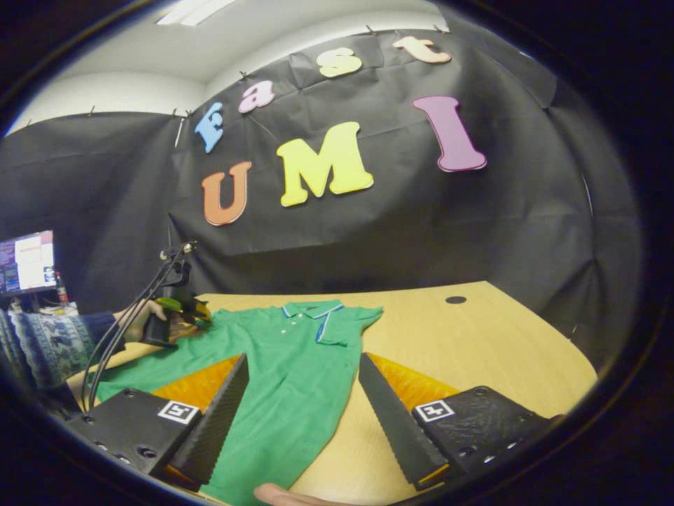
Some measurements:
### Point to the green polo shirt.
(288, 372)

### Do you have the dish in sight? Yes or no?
no

